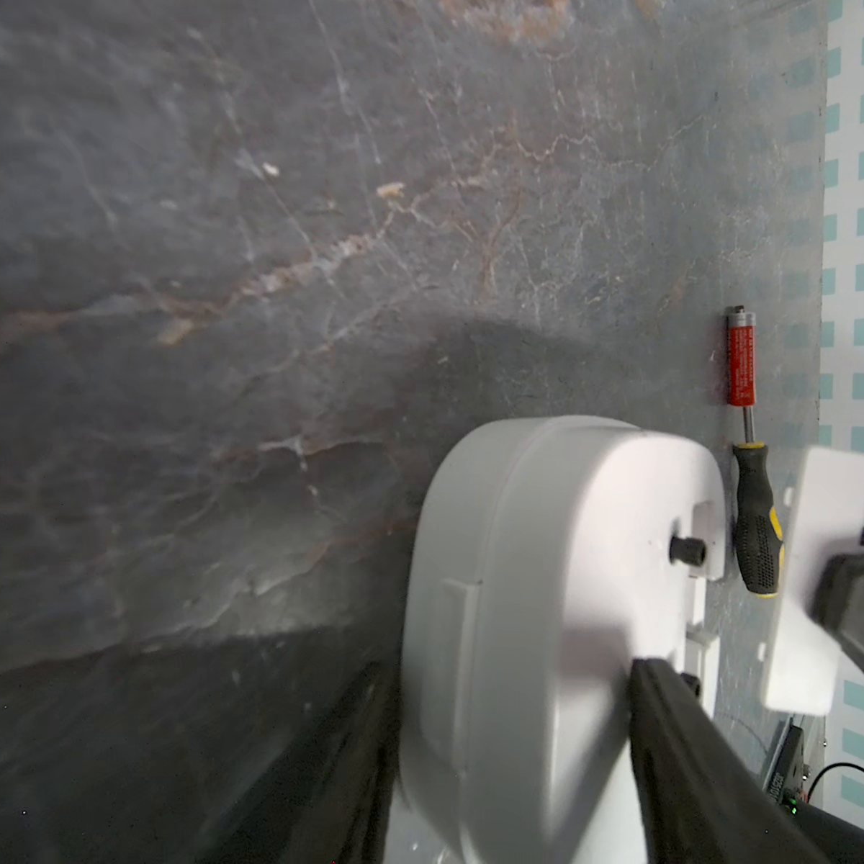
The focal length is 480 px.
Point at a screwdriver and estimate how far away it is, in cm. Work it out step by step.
Location: (758, 538)
Edge pixels: (749, 313), (760, 595)
Span in the image = √((760 − 749)² + (595 − 313)²) = 282 px
Physical span ≈ 15.1 cm
Depth = focal length × physical span / span in the image = 480 × 15.1 / 282 = 25.7 cm
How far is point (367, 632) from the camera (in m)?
0.096
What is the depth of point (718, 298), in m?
0.255
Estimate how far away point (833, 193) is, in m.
0.573
